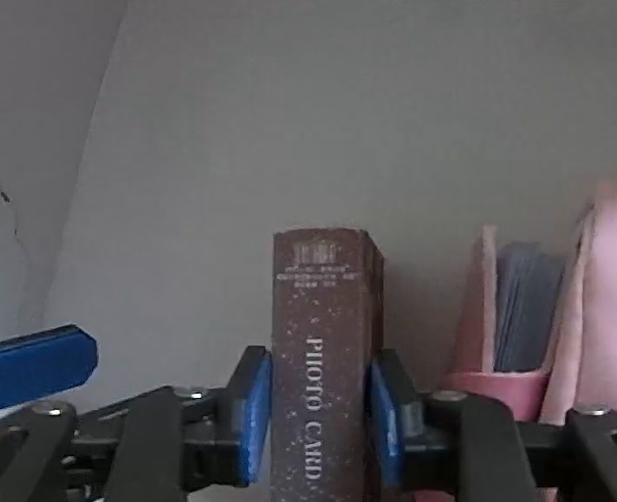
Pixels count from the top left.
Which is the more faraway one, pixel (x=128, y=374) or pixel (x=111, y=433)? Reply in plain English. From the camera's viewpoint, the farther of pixel (x=128, y=374) and pixel (x=111, y=433) is pixel (x=128, y=374).
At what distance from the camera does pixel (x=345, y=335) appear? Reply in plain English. The camera is separated from pixel (x=345, y=335) by 12.1 cm.
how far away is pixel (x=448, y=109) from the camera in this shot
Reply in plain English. Pixel (x=448, y=109) has a depth from the camera of 20.7 cm.
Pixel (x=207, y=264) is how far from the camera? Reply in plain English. The depth of pixel (x=207, y=264) is 22.9 cm.
